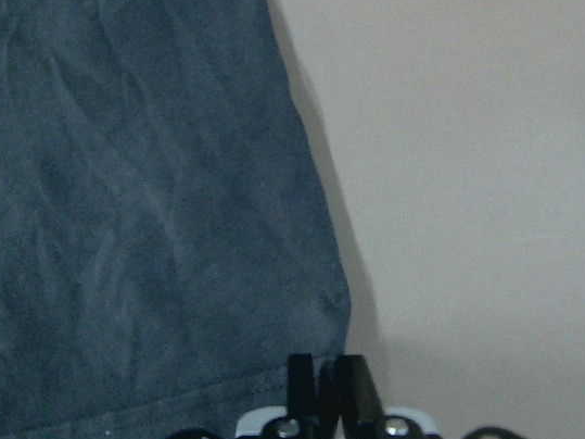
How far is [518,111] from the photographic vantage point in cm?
16.8

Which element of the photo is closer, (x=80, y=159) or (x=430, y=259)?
(x=430, y=259)

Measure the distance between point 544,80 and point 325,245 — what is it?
93mm

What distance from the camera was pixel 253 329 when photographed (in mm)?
166

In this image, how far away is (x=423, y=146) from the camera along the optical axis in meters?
0.169

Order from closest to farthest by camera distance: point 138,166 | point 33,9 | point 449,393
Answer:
point 449,393, point 138,166, point 33,9

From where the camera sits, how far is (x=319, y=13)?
0.186 metres

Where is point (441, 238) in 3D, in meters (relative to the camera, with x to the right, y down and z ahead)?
(0.048, 0.006, 0.163)

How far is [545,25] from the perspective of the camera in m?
0.173

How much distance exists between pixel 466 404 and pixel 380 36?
12.7 cm

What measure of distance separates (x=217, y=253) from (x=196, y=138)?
4.2 cm

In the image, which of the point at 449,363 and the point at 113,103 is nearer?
the point at 449,363

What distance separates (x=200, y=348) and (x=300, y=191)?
0.061 meters

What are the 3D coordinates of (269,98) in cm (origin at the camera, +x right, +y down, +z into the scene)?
(-0.8, -4.3, 17.7)

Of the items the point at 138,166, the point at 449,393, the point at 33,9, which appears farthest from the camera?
the point at 33,9

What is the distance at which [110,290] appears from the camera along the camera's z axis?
17.3cm

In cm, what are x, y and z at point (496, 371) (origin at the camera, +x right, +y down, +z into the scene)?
(6.2, 4.6, 15.5)

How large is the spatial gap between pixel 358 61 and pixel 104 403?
5.78 inches

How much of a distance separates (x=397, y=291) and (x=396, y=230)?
0.020 metres

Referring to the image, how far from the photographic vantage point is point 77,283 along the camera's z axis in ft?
0.578

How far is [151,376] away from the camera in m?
0.167

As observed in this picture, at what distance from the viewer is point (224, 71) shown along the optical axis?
0.182 meters
